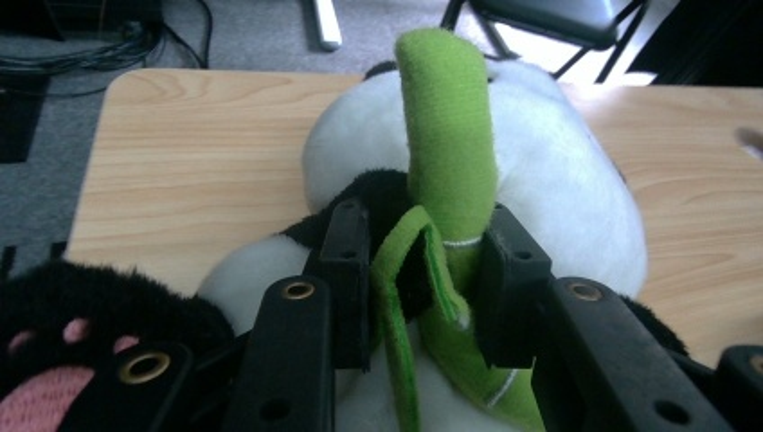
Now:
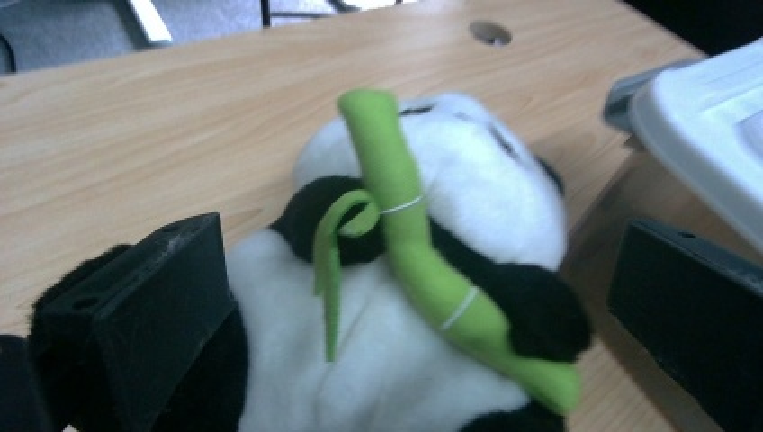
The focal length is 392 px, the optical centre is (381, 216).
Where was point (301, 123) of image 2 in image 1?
hidden
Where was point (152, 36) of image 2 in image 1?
[325, 36]
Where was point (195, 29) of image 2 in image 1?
[362, 39]
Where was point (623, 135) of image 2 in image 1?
out of view
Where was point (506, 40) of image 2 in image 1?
out of view
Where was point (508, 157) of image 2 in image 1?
moved
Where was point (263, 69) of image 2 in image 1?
hidden
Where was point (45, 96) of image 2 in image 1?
[322, 102]
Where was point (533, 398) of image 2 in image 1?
out of view
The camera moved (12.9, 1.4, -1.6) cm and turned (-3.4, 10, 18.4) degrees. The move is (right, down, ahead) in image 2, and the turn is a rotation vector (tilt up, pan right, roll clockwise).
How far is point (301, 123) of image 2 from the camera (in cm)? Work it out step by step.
Match in image 1: hidden, so can't triangulate
Depth by eye: about 30.9 cm
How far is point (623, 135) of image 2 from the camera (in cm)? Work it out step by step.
Match in image 1: out of view, so can't triangulate
Depth by eye: about 36.3 cm
